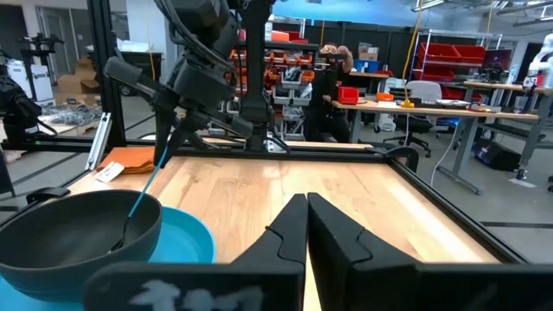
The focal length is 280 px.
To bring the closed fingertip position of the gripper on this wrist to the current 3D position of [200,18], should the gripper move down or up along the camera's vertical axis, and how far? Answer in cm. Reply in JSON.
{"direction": "up", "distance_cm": 15.8}

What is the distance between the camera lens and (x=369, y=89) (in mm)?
2909

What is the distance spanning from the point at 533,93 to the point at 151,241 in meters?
3.697

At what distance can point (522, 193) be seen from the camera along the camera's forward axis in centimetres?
268.9

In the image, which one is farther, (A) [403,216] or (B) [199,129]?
(A) [403,216]

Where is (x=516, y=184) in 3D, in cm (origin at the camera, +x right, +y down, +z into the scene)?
(251.7, 28.7, 291.4)

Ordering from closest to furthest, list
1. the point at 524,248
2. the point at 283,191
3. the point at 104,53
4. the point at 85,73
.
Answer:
the point at 283,191 < the point at 104,53 < the point at 524,248 < the point at 85,73

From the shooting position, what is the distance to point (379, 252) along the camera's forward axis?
61 millimetres

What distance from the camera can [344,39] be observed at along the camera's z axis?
159.66 inches

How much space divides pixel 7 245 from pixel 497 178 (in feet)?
12.654

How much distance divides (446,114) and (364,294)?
278.0cm

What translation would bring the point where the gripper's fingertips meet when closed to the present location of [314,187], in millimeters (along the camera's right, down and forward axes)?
(68, 47, 490)

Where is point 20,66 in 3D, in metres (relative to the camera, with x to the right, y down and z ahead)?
(-3.113, -1.093, 3.355)

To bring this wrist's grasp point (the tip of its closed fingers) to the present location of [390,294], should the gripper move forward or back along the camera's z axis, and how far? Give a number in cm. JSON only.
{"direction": "back", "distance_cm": 6.7}

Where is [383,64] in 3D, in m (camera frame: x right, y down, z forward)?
(1.544, -1.355, 4.062)

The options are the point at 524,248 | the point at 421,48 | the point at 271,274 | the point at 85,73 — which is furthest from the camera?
the point at 85,73

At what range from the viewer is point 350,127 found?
2.864 metres

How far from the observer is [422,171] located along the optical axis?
10.075 feet

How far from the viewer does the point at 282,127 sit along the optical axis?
2.389 m

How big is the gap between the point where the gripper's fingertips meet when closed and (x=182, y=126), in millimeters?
274

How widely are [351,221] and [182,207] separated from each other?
17.96 inches

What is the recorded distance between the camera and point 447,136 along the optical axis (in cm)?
414.2

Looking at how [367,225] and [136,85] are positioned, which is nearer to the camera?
[136,85]

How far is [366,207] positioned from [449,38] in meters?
4.688

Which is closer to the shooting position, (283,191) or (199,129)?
(199,129)

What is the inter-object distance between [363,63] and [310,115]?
5.417ft

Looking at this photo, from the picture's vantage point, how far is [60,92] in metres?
3.918
